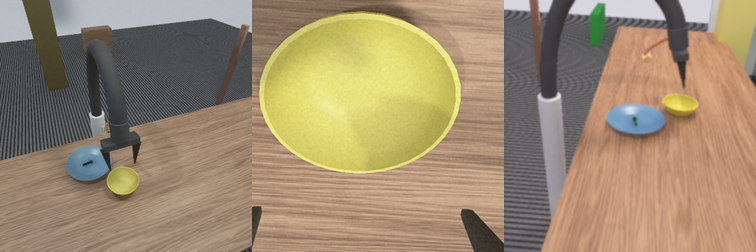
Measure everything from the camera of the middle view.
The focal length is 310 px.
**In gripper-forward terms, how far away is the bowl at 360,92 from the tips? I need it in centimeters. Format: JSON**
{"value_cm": 11.9}

